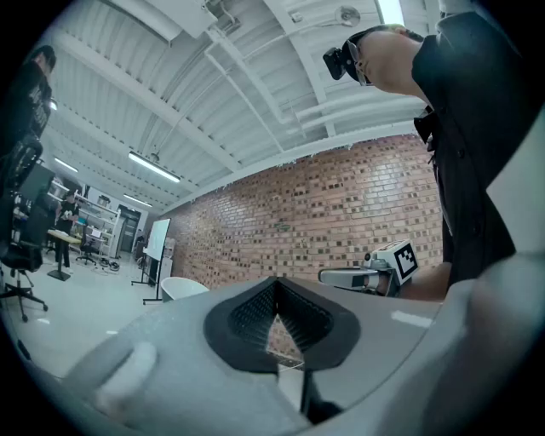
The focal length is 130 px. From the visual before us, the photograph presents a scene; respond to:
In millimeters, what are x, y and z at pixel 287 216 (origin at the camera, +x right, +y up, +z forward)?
(150, -26, 1424)

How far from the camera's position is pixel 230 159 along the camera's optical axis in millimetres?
2220

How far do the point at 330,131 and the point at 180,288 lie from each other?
116.32 inches

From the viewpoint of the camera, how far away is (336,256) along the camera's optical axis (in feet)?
3.379

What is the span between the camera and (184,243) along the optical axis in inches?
97.12

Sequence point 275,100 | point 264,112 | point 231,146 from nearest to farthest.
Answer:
point 275,100 → point 264,112 → point 231,146

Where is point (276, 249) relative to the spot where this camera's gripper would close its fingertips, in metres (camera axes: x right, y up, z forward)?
(0.018, -0.320, 1.244)

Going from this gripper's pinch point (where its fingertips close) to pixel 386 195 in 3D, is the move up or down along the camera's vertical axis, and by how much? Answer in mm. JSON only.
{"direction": "up", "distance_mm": 228}

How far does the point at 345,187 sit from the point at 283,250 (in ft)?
2.982

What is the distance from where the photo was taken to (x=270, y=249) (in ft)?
4.558

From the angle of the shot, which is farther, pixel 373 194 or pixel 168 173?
pixel 168 173

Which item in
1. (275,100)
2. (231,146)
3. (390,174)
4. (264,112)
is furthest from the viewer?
(231,146)

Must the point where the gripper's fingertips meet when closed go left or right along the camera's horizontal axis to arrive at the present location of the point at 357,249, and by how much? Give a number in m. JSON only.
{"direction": "right", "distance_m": 0.699}

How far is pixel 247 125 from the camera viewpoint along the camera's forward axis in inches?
64.47

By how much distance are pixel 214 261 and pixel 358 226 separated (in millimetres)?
1924

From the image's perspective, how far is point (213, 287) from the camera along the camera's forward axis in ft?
5.311

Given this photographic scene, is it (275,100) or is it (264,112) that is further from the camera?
(264,112)

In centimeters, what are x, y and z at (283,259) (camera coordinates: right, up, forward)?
(10.3, -45.9, 126.7)

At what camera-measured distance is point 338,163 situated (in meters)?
1.320

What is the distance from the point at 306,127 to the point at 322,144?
28.9cm

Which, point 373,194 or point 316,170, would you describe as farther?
point 316,170

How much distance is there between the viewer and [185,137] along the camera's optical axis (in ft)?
5.724

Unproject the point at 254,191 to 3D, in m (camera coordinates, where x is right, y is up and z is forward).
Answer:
(-0.288, 0.340, 1.848)

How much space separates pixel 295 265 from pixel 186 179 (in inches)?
130.55

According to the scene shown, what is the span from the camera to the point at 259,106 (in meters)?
1.360

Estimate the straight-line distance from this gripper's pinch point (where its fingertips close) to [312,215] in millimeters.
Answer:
1234

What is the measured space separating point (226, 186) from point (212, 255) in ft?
4.050
